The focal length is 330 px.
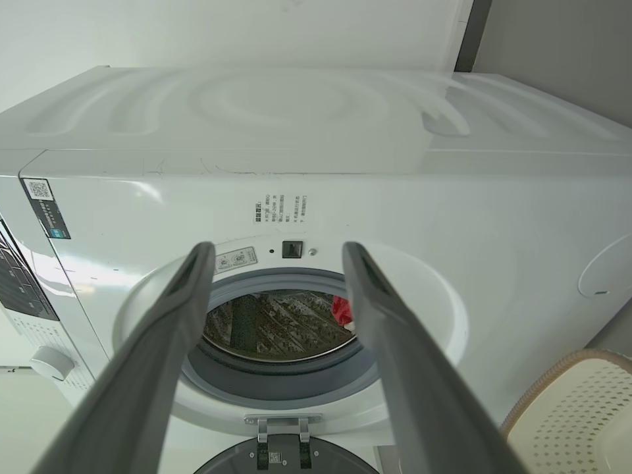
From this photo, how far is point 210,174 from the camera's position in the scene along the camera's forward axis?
0.272 meters

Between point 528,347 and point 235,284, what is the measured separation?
1.420 feet

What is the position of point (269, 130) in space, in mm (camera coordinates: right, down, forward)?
(-53, -120, 362)

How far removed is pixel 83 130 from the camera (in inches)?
12.82

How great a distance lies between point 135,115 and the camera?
375 mm

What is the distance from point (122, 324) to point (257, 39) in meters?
0.667

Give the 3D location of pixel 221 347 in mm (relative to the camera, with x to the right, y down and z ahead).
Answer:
(-178, 208, 597)

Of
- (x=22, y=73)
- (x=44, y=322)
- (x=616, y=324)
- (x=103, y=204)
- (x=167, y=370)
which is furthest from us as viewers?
(x=22, y=73)

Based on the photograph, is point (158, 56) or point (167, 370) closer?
point (167, 370)

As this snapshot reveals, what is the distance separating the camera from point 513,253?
1.231ft

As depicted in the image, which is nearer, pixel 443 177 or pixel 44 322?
pixel 443 177

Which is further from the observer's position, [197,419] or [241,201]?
[197,419]

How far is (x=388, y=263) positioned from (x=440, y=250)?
0.184ft

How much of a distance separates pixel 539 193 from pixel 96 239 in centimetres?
43.0

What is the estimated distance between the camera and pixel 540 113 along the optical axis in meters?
0.506

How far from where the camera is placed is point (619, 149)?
40.2cm

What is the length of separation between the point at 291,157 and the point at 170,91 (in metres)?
0.293

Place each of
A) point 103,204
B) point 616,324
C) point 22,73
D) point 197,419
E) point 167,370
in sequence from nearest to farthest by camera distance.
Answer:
1. point 167,370
2. point 103,204
3. point 616,324
4. point 197,419
5. point 22,73

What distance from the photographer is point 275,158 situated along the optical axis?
303 millimetres

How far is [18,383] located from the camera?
119.7 centimetres

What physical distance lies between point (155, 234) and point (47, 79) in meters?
0.717

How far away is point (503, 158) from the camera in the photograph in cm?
34.6

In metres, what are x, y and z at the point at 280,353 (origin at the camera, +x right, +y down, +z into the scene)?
(-0.075, 0.242, 0.672)
